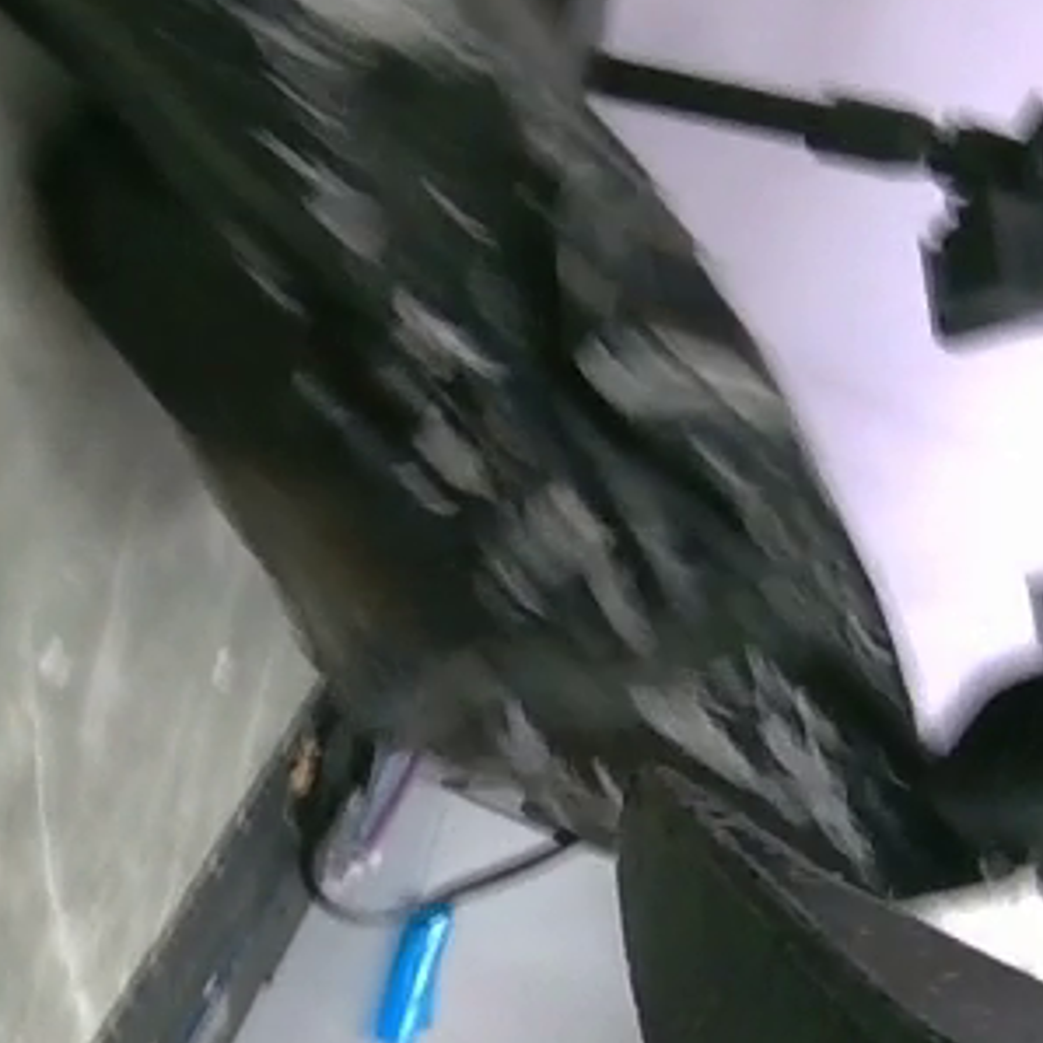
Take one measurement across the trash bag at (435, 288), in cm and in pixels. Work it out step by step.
Real size ≈ 7.0 cm
Endpoints: (192, 444), (632, 163)
Size in pixels = sqrt((632 - 192)^2 + (444 - 163)^2) = 522 px
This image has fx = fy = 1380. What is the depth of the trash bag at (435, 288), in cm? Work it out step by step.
Depth = focal length * real size / size in pixels = 1380 * 7.0 / 522 = 18.5 cm
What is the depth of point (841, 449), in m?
0.752
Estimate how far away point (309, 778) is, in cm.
48.2
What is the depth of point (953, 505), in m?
0.748
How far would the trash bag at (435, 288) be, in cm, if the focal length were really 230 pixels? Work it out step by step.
Depth = focal length * real size / size in pixels = 230 * 7.0 / 522 = 3.1 cm
